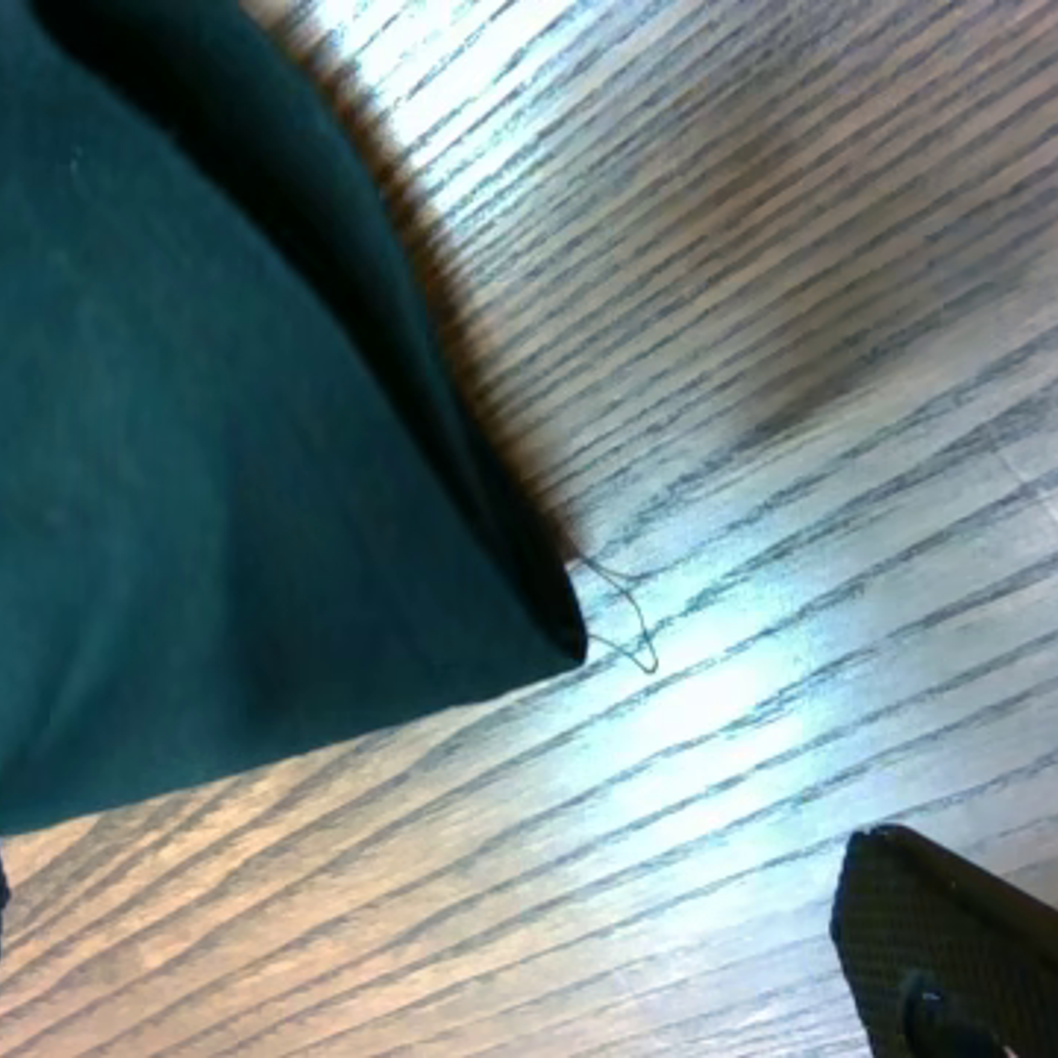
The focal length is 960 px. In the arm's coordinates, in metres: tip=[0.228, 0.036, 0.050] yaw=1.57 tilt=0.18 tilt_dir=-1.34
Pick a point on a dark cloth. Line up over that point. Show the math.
Dark cloth: at (10, 518)
Where the gripper would land: (485, 589)
Gap right in the picture ≈ -0.075 m
Gap up in the picture ≈ 0.006 m
Picture right, in the arm's axes = (cos(yaw), sin(yaw)) = (cos(1.57), sin(1.57)) = (0.001, 1.000)
Picture up, in the arm's axes = (-sin(yaw), cos(yaw)) = (-1.000, 0.001)
Move = gap right · picture right + gap up · picture up = -0.075 · (0.001, 1.000) + 0.006 · (-1.000, 0.001) = (-0.006, -0.075) m
Goal = tip + move = (0.228, 0.036) + (-0.006, -0.075) = (0.222, -0.039) m
Length of the move = √((-0.006)² + (-0.075)²) = 0.075 m
Lined up already (within 0.02 m)? 0.075 ≥ 0.02, so no
